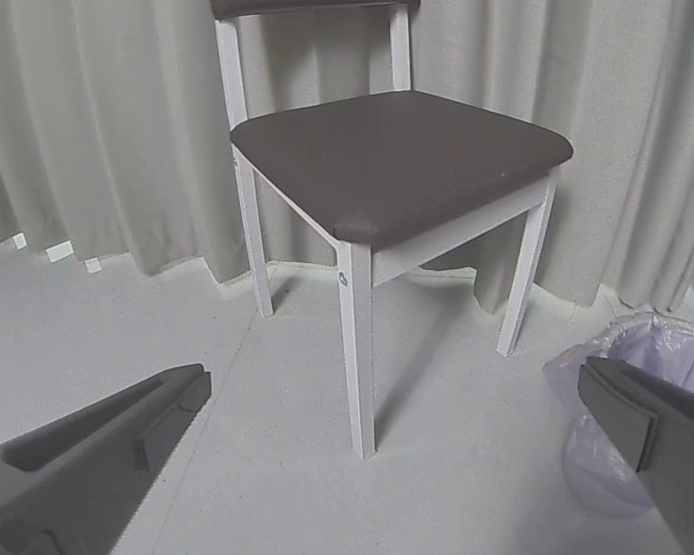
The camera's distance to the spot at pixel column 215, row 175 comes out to 31.3 inches.
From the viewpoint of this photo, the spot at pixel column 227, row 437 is 26.1 inches away.
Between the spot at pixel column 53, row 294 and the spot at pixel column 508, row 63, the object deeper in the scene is the spot at pixel column 53, row 294.
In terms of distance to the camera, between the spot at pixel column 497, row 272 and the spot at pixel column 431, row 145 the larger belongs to the spot at pixel column 497, row 272.
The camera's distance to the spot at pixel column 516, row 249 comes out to 28.9 inches.
